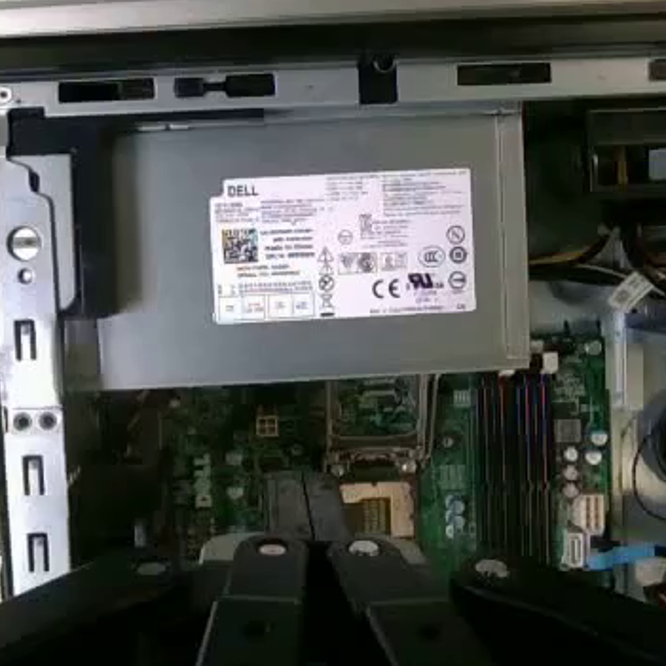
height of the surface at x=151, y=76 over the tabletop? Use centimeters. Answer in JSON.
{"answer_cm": 16.5}
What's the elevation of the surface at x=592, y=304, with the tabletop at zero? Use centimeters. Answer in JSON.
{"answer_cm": 0.0}
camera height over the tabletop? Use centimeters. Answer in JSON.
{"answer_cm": 37.5}
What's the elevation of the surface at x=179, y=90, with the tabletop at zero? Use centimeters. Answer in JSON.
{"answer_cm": 16.6}
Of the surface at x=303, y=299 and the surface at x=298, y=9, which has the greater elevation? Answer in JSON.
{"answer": "surface at x=303, y=299"}
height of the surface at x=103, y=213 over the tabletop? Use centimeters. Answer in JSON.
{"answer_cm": 15.9}
